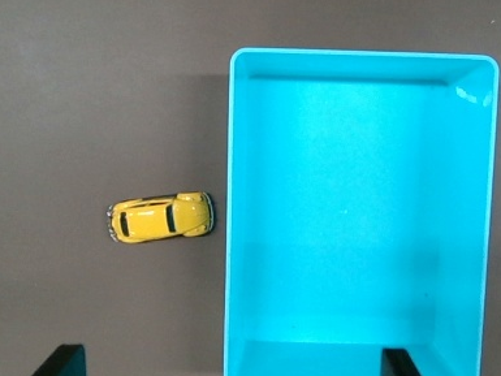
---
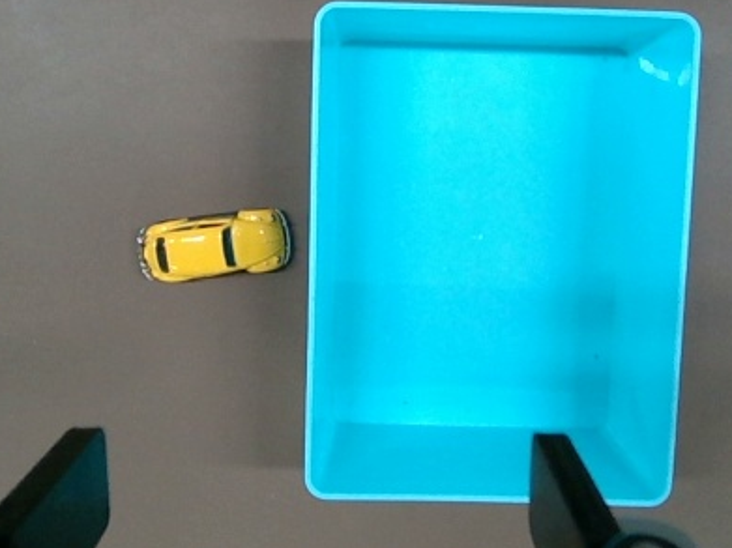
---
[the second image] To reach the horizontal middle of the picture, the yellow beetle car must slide right.
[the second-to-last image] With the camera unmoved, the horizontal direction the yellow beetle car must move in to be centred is right.
